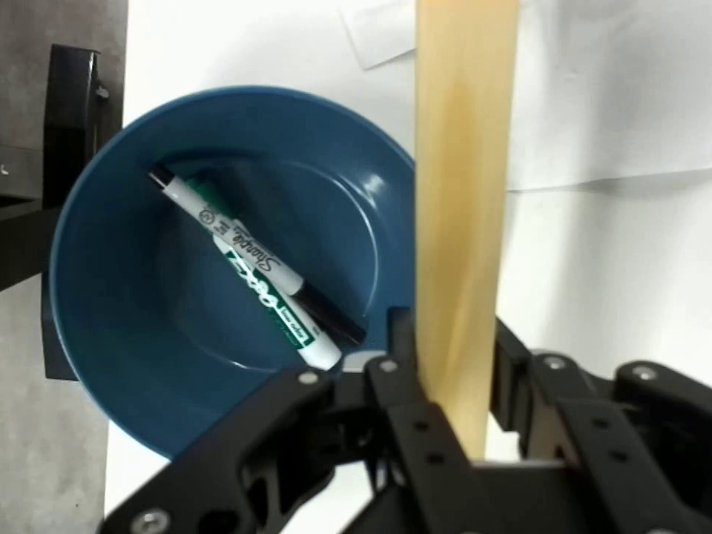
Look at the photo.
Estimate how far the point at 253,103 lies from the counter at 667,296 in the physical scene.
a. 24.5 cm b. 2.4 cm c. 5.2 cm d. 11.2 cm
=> a
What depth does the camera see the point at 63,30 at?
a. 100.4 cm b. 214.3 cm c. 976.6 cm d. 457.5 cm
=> a
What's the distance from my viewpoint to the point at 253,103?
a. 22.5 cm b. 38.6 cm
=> a
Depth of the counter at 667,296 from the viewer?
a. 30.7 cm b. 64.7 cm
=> a
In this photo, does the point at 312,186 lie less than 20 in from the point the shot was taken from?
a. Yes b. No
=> a
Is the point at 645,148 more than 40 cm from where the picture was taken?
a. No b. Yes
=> a
